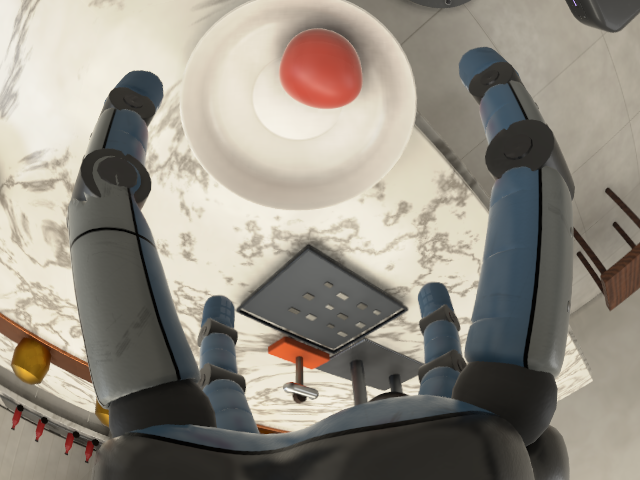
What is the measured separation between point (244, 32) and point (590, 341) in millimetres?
3393

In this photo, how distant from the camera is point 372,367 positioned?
704mm

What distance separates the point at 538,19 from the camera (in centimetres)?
93.0

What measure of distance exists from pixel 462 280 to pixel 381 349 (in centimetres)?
23.5

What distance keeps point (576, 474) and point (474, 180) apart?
3.062 meters

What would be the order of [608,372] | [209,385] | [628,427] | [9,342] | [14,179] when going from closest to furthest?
[209,385]
[14,179]
[9,342]
[628,427]
[608,372]

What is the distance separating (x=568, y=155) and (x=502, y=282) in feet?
6.319

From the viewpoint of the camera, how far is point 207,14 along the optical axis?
25.1 cm

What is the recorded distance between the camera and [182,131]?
333 millimetres

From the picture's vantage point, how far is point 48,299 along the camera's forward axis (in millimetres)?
532

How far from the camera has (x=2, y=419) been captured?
1352 mm

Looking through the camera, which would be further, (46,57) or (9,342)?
(9,342)

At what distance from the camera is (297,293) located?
0.505 m

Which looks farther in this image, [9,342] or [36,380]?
[9,342]

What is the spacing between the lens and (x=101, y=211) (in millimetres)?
52

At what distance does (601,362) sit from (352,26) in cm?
328.6

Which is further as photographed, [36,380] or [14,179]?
[36,380]

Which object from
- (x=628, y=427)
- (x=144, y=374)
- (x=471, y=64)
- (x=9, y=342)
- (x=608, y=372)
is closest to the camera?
(x=144, y=374)

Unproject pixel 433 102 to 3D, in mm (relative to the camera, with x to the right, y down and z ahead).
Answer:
(475, -576, 1220)

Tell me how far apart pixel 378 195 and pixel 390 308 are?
0.228m

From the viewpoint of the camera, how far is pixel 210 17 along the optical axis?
25.4 cm

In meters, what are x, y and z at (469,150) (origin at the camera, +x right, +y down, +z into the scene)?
(0.699, -0.418, 1.369)

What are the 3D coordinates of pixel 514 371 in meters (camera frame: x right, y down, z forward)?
(0.029, 0.020, 0.040)
